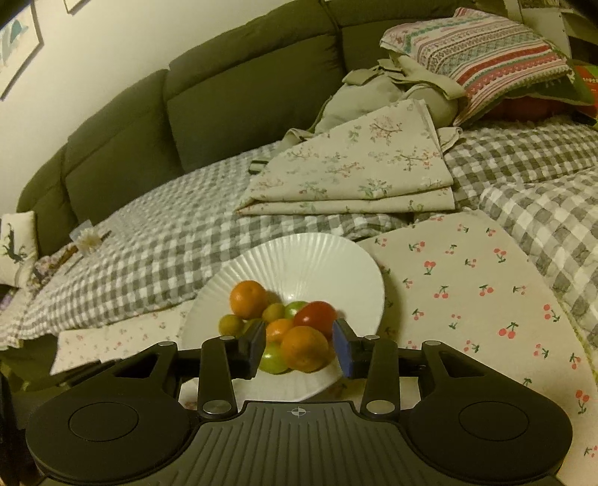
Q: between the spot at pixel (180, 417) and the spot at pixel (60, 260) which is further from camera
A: spot at pixel (60, 260)
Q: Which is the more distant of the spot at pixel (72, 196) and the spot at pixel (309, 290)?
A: spot at pixel (72, 196)
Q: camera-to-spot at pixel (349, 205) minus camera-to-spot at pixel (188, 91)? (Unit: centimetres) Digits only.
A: -38.1
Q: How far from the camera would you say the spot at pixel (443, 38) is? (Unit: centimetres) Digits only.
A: 34.9
